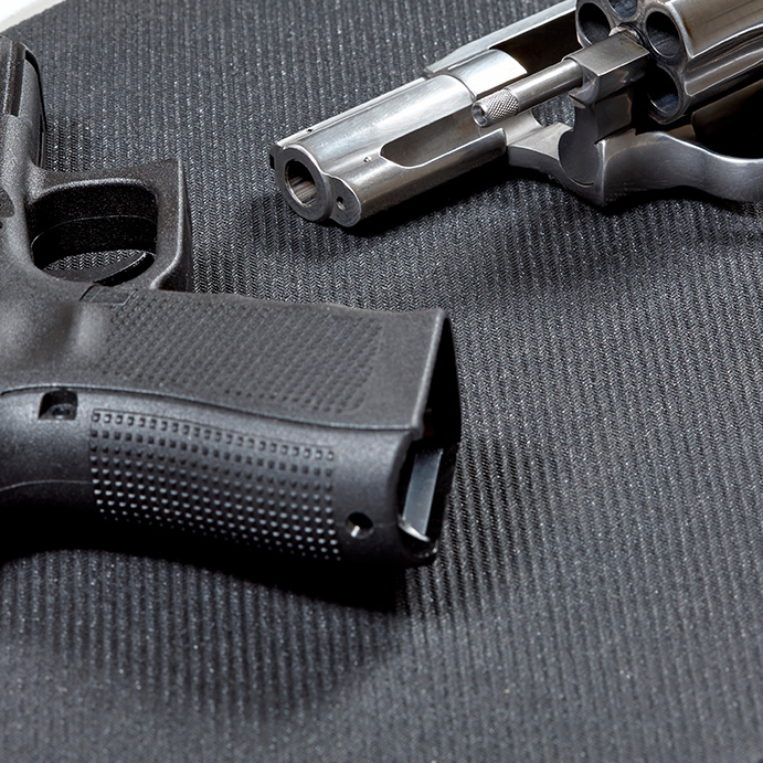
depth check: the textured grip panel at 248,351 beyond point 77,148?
no
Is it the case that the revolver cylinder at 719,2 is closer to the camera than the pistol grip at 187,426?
no
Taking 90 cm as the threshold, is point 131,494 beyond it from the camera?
no
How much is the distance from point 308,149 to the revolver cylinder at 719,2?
approx. 8.2 cm
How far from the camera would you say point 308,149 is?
approx. 45.7 cm
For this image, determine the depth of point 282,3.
approx. 52.7 cm
